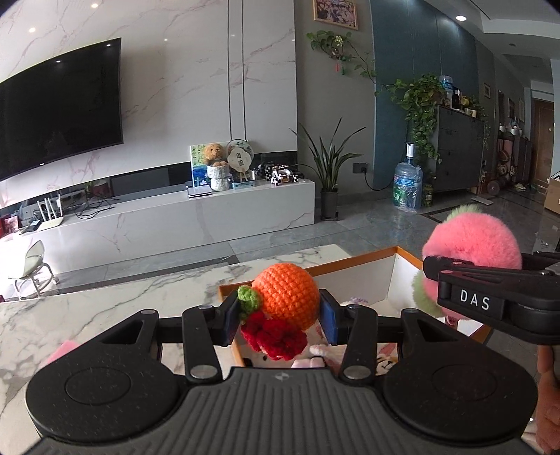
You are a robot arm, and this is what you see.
- How far back from the spot at pixel 288,243 is the spot at pixel 440,109 along the optical axis?
- Roughly 0.292 m.
- is the camera less than 0.27 m away from the marble-topped table at 123,305
True or false?
- False.
- How much farther than the spot at pixel 223,420 is the crocheted orange fruit at 287,298 from the camera?
- Roughly 0.076 m.
- How much distance separates the camera from the spot at pixel 497,248?
- Roughly 0.112 m.
- distance the crocheted orange fruit at 287,298 and the marble-topped table at 123,305
- Roughly 0.462 m.
- Which one is deeper in the image, the spot at pixel 80,83 or the spot at pixel 406,126?
- The spot at pixel 406,126.
